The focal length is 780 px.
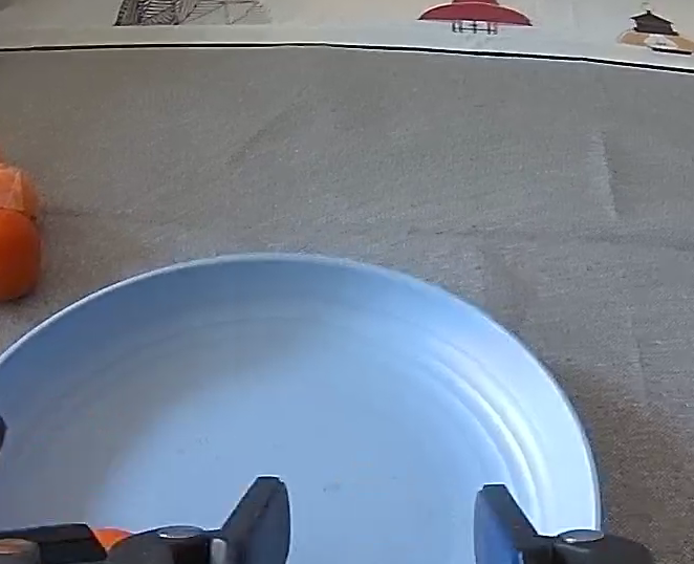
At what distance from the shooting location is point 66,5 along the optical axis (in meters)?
0.589

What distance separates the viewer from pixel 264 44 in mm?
518

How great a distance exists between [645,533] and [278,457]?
0.386ft

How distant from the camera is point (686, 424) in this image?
253 millimetres

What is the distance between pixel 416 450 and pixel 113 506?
0.321ft

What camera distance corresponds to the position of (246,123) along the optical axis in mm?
434

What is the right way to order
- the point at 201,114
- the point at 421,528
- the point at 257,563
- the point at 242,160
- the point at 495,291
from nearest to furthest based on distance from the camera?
1. the point at 257,563
2. the point at 421,528
3. the point at 495,291
4. the point at 242,160
5. the point at 201,114

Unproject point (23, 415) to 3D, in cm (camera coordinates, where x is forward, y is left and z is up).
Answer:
(24.3, 10.8, -4.3)

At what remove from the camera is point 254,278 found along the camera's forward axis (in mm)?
283

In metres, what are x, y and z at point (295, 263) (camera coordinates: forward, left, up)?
(0.283, 0.019, 0.007)

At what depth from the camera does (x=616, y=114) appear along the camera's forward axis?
1.416 feet

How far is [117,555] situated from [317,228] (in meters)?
0.267

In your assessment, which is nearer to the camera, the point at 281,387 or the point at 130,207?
the point at 281,387

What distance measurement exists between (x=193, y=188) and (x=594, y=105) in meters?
0.237

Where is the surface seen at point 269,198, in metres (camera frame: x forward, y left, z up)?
(0.373, 0.037, 0.040)

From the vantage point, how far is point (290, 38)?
526 millimetres

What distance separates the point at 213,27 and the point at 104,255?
263mm

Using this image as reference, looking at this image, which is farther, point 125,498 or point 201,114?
point 201,114

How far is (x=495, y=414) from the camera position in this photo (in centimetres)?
24.4

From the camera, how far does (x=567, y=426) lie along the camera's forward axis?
0.221 metres

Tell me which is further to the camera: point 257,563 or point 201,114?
point 201,114

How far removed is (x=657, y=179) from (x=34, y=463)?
0.316 meters

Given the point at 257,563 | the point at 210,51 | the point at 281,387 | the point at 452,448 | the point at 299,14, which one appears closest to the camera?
the point at 257,563
